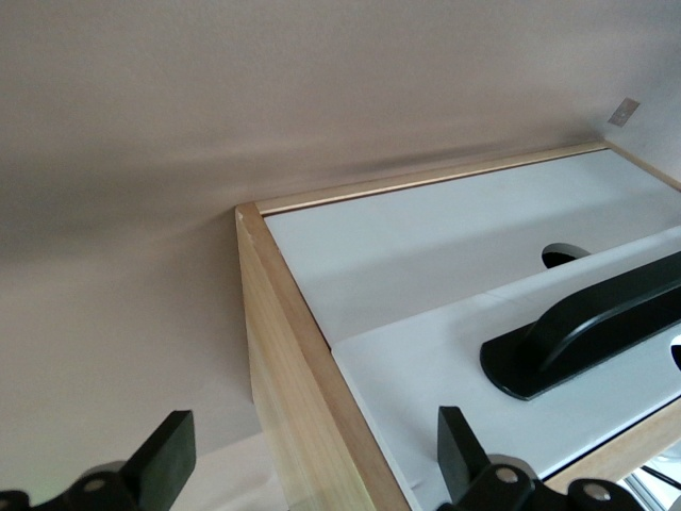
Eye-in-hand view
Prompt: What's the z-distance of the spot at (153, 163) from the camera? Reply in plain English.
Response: The distance from the camera to the spot at (153, 163) is 21.0 centimetres.

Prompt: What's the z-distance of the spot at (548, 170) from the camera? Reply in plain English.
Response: The distance from the camera to the spot at (548, 170) is 33.2 centimetres.

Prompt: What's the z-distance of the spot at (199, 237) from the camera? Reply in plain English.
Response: The distance from the camera to the spot at (199, 237) is 25.5 centimetres.

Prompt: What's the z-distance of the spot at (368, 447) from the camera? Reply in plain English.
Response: The distance from the camera to the spot at (368, 447) is 15.7 centimetres.

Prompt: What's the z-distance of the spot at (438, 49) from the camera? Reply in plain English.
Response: The distance from the camera to the spot at (438, 49) is 24.0 centimetres.

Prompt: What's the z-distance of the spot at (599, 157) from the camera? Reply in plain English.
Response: The distance from the camera to the spot at (599, 157) is 36.2 centimetres.

